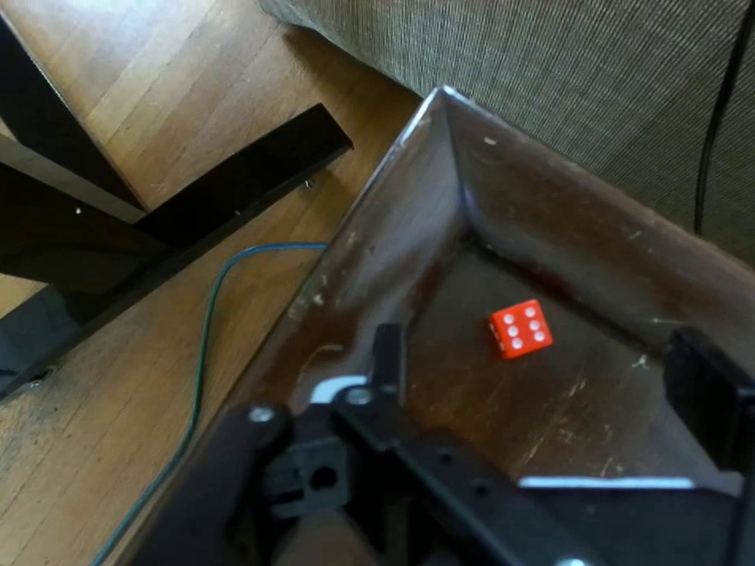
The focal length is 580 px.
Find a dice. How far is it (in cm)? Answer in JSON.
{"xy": [518, 325], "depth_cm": 18.4}
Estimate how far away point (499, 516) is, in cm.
7.8
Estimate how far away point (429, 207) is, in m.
0.176
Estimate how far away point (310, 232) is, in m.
0.863
